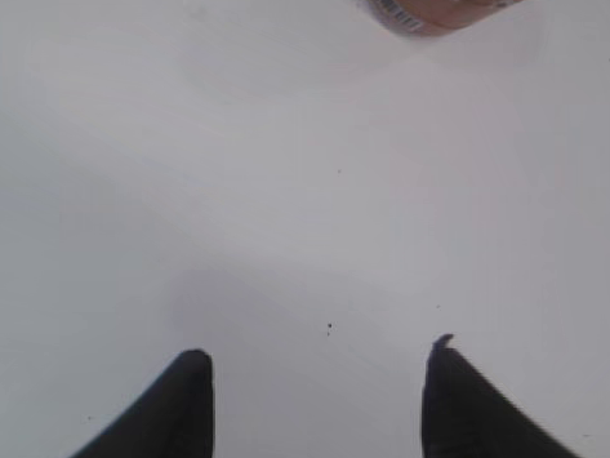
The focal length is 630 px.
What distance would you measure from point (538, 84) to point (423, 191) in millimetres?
72

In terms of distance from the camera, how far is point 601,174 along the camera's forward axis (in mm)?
299

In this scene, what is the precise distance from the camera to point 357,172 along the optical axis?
27.1 cm

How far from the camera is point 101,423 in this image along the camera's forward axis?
256mm

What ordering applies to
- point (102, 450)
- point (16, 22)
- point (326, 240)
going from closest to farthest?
1. point (102, 450)
2. point (16, 22)
3. point (326, 240)

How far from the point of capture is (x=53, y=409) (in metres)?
0.251

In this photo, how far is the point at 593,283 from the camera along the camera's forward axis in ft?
0.995

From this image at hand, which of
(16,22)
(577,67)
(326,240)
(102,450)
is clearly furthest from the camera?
(577,67)

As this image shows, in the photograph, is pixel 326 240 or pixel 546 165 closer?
pixel 326 240

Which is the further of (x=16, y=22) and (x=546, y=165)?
(x=546, y=165)

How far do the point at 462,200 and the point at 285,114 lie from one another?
0.088 meters

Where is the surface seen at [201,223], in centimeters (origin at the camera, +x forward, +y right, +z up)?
(25.8, -4.2, 0.2)

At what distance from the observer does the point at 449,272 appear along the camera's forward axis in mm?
285

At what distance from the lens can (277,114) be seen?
0.261 m

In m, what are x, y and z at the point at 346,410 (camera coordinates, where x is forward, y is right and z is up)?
(0.279, 0.018, -0.080)

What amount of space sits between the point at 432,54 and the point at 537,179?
75 millimetres

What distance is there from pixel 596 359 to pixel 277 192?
0.176m

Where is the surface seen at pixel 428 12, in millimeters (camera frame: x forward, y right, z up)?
(237, 46, 81)

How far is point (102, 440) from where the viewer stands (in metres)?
0.086

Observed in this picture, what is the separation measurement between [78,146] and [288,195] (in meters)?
0.084

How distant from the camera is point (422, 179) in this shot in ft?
0.913

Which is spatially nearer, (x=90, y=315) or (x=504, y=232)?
(x=90, y=315)

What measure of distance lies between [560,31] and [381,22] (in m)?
0.085
